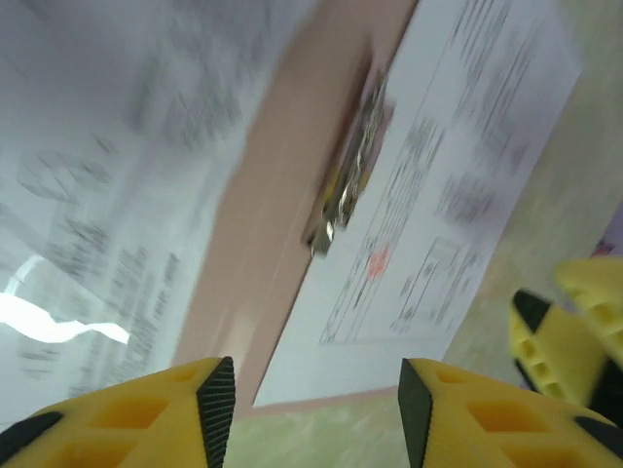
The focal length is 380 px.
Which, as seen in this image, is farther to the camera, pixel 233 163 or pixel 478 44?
pixel 478 44

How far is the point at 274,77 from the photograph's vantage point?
0.16m

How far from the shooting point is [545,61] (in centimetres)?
28.1

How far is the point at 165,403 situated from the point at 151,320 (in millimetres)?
102

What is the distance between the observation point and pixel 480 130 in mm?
260

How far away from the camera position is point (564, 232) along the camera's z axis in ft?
1.44

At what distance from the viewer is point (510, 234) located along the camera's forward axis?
0.35 m

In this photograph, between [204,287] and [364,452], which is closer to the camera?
[204,287]

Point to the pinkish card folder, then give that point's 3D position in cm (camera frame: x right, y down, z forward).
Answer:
(273, 224), at (-1.8, -0.4, 18.3)

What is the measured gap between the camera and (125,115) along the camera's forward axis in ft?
0.42

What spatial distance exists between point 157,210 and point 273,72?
0.07 metres

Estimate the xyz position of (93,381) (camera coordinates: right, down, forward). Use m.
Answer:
(-0.089, 0.061, 0.155)

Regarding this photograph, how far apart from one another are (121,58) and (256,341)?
0.14 m

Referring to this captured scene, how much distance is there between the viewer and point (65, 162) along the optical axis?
0.403ft

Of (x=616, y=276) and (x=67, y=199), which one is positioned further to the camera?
(x=616, y=276)

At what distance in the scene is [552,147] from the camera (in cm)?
33.9

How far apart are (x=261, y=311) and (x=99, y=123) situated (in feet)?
0.38

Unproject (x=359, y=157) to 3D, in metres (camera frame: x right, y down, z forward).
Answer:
(0.025, -0.040, 0.200)
